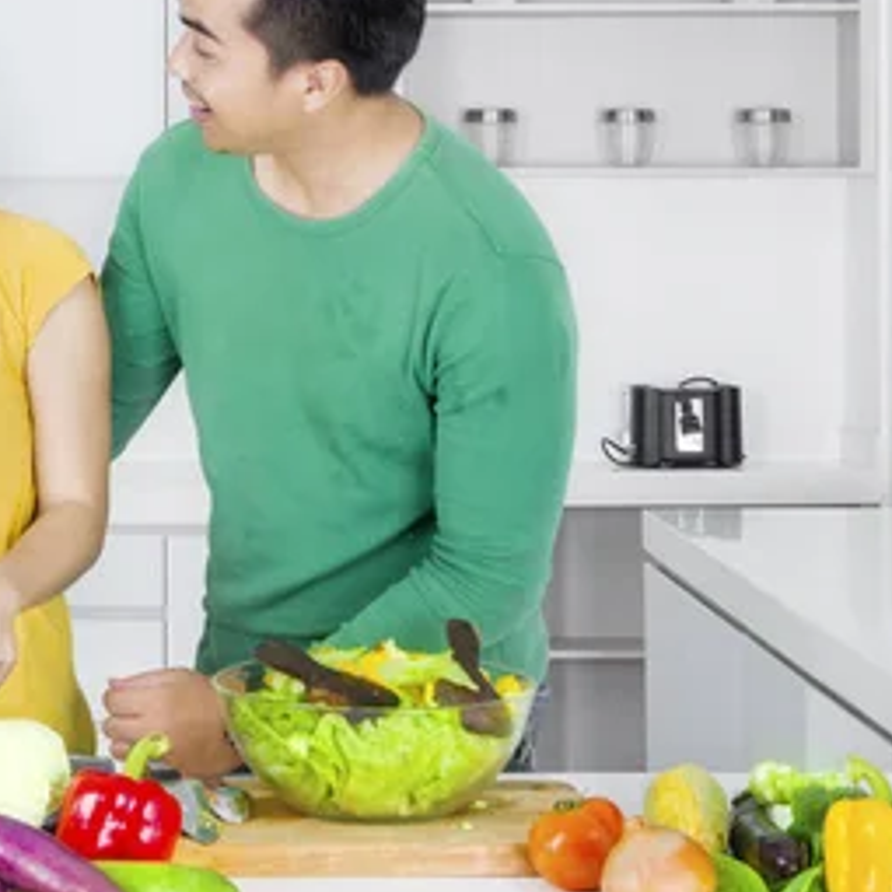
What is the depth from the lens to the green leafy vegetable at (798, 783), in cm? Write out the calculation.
Opposite edges: (746, 784), (866, 788)
Actual size parallel to the image plane ≈ 8.5 cm
Size in pixels = √((866 − 746)² + (788 − 784)²) = 120 px
Focal length ≈ 2290 px
Distance from the camera = focal length × actual size / size in pixels = 2290 × 8.5 / 120 = 162.2 cm
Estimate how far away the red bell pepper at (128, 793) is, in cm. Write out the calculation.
Opposite edges: (53, 826), (183, 826)
Actual size parallel to the image plane ≈ 9.3 cm
Size in pixels = 183 − 53 = 130 px
Distance from the camera = focal length × actual size / size in pixels = 2290 × 9.3 / 130 = 163.8 cm
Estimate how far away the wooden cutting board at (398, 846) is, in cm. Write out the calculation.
Opposite edges: (179, 844), (526, 841)
Actual size parallel to the image plane ≈ 26.2 cm
Size in pixels = √((526 − 179)² + (844 − 841)²) = 347 px
Distance from the camera = focal length × actual size / size in pixels = 2290 × 26.2 / 347 = 172.9 cm
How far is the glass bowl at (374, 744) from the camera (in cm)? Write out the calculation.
Opposite edges: (215, 687), (532, 699)
Actual size parallel to the image plane ≈ 24.3 cm
Size in pixels = √((532 − 215)² + (699 − 687)²) = 317 px
Distance from the camera = focal length × actual size / size in pixels = 2290 × 24.3 / 317 = 175.5 cm
